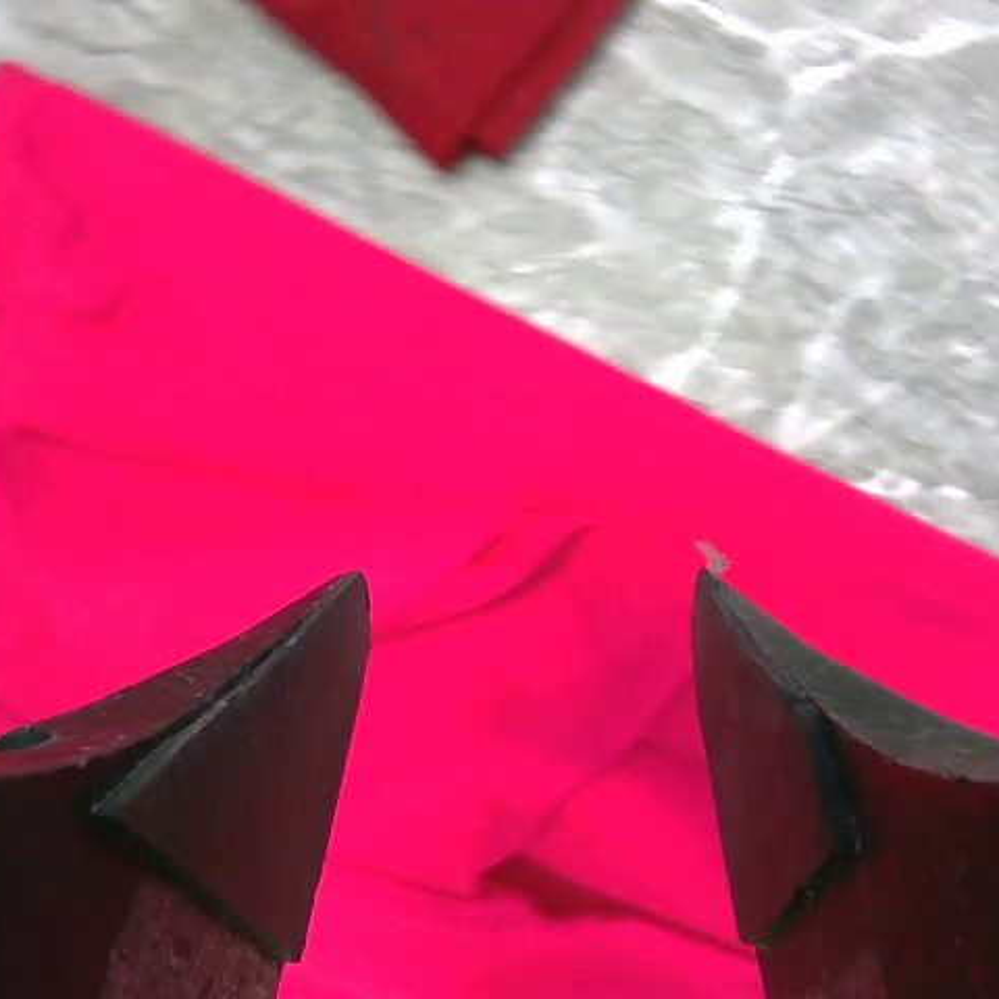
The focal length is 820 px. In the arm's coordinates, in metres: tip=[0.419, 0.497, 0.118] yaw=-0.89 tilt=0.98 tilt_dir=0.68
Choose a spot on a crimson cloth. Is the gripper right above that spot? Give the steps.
Crimson cloth: pixel (463, 73)
Going straight down, the gripper lands at: (536, 592)
Error right in the image ≈ -0.022 m
Error up in the image ≈ 0.149 m
Image right, in the arm's axes = (cos(yaw), sin(yaw)) = (cos(-0.89), sin(-0.89)) = (0.629, -0.777)
Image up, in the arm's axes = (-sin(yaw), cos(yaw)) = (0.777, 0.629)
Move = error right * image right + error up * image up = -0.022 * (0.629, -0.777) + 0.149 * (0.777, 0.629) = (0.102, 0.111) m
Goal = tip + move = (0.419, 0.497) + (0.102, 0.111) = (0.521, 0.608) m
Distance to move = sqrt(0.102^2 + 0.111^2) = 0.151 m
Lined up (within 0.02 m)? 0.151 >= 0.02, so no
